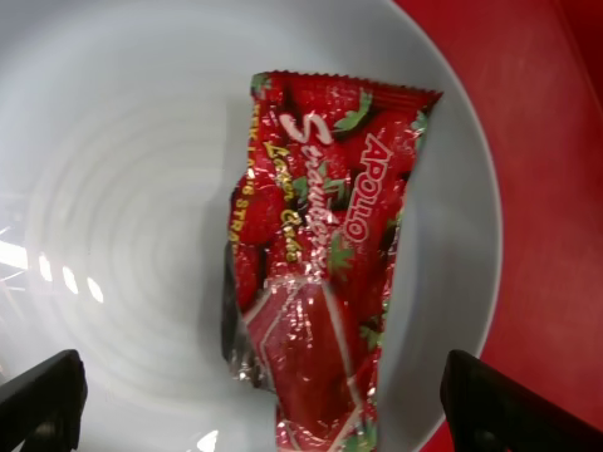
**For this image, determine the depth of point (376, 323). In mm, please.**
Around 128 millimetres.

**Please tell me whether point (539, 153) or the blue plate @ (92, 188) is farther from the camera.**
Point (539, 153).

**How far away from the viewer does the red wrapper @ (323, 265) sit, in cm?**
It's about 12.4 centimetres away.

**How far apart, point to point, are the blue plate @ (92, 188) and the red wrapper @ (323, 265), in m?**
Roughly 0.076 metres in a straight line.

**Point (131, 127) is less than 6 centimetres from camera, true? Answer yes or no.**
no

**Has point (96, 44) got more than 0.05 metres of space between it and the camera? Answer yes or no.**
yes

